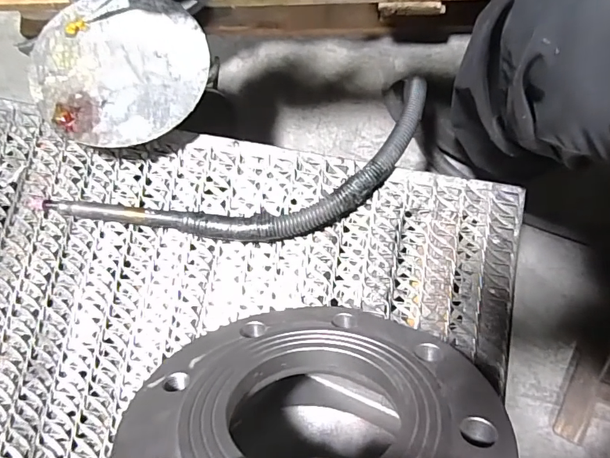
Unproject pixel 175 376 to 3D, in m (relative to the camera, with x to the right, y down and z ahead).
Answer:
(-0.082, 0.094, 0.283)

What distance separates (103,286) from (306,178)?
22.3cm

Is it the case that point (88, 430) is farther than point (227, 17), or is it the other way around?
point (227, 17)

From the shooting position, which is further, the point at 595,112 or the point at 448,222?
the point at 448,222

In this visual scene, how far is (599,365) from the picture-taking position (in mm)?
572

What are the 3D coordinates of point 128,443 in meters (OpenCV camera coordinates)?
(-0.093, 0.113, 0.236)

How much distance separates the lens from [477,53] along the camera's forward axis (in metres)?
0.312

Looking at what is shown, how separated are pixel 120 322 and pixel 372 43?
558 millimetres

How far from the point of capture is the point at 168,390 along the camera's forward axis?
27.4 centimetres

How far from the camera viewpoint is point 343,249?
43.2 cm

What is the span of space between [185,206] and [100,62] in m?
0.158

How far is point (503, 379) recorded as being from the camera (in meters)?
0.392

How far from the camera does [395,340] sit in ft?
1.011

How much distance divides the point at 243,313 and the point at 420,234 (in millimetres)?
189

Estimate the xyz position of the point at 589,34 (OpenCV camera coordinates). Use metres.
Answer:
(0.147, -0.101, 0.221)

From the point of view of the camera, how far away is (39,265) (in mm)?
435

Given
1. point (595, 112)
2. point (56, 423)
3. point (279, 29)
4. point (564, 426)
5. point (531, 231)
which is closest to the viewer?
point (595, 112)

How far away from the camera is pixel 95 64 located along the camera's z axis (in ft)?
1.407

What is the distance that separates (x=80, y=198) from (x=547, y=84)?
41.9cm

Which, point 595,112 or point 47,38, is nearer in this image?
point 595,112

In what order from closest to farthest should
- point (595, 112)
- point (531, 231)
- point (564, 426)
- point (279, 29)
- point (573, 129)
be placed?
point (595, 112) → point (573, 129) → point (564, 426) → point (531, 231) → point (279, 29)

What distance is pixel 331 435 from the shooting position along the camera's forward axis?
34.1 cm

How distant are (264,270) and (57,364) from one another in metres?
0.207
